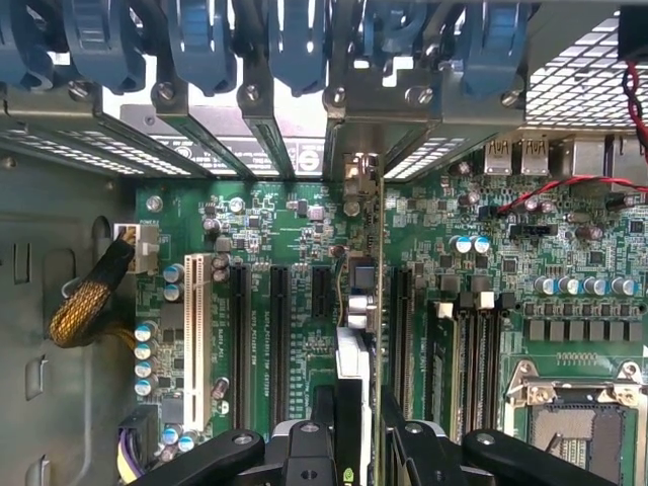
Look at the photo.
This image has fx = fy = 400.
What's the distance to point (443,325) from the camera position?
(a) 35 centimeters
(b) 19 centimeters
b
Is the motherboard near (295,232) farther from the camera than point (208,45), or is it the other way around?
(a) point (208,45)
(b) the motherboard near (295,232)
b
Check whether the distance from the camera to point (624,313) is below 10 centimeters.
(a) Yes
(b) No
b
nearer the camera? point (42,54) or point (451,375)
(a) point (42,54)
(b) point (451,375)
a
